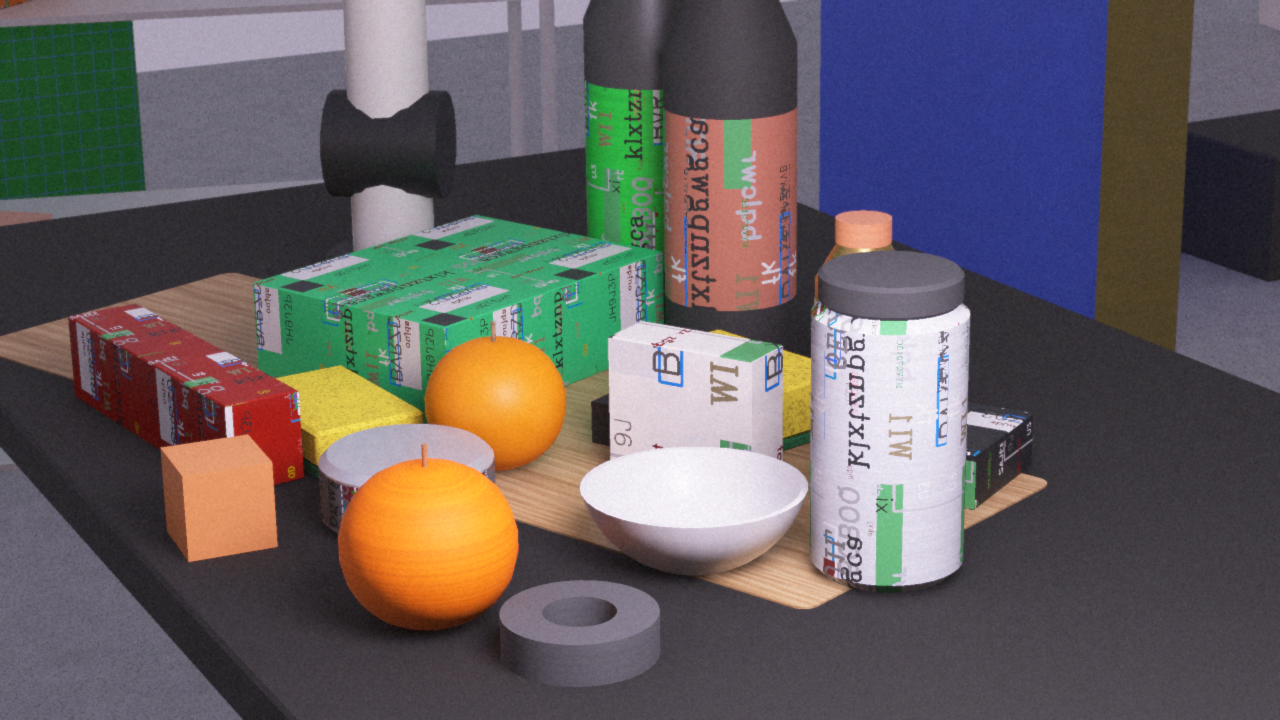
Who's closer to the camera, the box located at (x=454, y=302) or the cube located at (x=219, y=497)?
the cube
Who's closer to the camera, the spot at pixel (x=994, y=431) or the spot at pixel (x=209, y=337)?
the spot at pixel (x=994, y=431)
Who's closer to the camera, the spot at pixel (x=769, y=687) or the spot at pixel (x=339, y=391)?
the spot at pixel (x=769, y=687)
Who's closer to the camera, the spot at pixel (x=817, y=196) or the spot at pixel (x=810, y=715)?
the spot at pixel (x=810, y=715)
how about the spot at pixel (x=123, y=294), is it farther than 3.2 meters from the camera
no
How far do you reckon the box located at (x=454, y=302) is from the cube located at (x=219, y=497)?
approximately 0.24 meters
